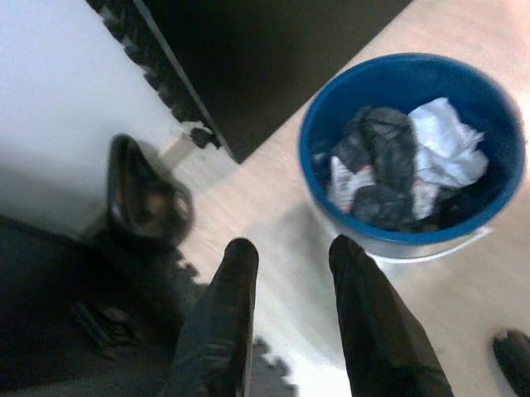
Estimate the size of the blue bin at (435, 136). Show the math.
Real size ≈ 30.1 cm
Opposite edges: (315, 202), (508, 98)
Size in the image = √((508 - 315)² + (202 - 98)²) = 219 px
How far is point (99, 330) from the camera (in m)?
0.451
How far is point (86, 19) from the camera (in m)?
0.504
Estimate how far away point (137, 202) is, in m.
0.629
